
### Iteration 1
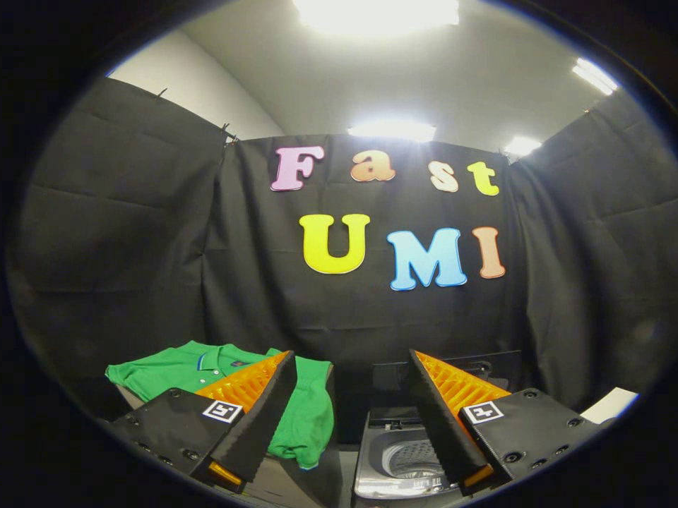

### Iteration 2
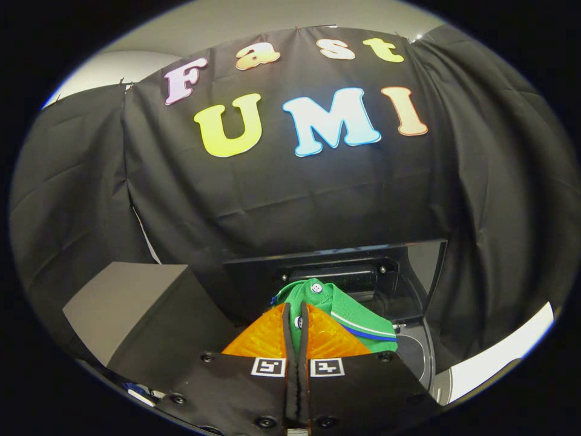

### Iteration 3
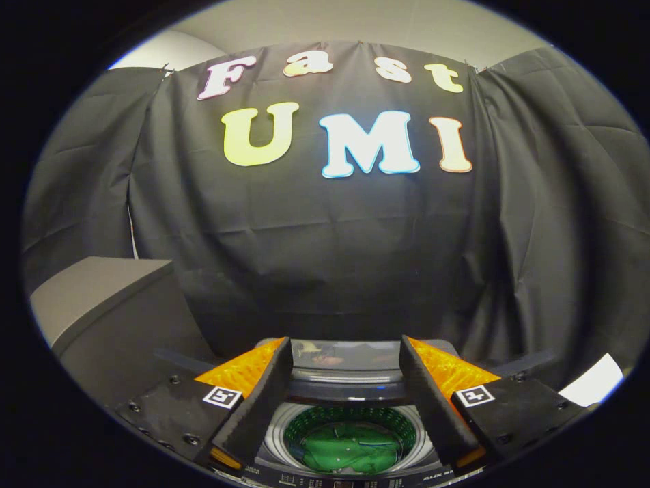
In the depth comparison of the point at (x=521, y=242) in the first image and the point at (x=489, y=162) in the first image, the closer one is the point at (x=521, y=242) in the first image.
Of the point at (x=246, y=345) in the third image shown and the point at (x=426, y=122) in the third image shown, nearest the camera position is the point at (x=426, y=122) in the third image shown.
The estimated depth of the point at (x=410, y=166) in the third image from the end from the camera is 46 inches.
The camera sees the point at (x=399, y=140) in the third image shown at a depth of 29 inches.
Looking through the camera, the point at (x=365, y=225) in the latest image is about 32 inches away.
